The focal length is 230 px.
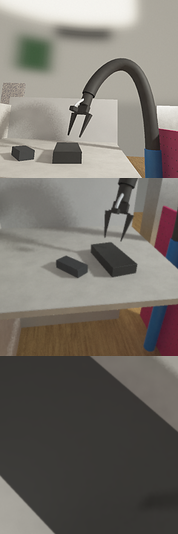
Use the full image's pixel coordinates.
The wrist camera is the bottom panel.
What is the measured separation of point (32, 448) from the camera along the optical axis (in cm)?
17.1

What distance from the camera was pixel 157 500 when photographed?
0.155 meters

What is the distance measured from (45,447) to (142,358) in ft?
0.463

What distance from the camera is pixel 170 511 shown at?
0.152 m

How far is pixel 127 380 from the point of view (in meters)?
0.228

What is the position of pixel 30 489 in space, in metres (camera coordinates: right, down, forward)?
(-0.039, 0.030, 0.164)

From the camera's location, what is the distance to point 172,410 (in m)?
0.216

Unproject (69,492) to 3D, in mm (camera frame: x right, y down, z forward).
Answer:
(-12, 32, 161)

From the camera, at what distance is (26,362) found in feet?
0.620

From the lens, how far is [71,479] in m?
0.163

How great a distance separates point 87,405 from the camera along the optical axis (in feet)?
0.577
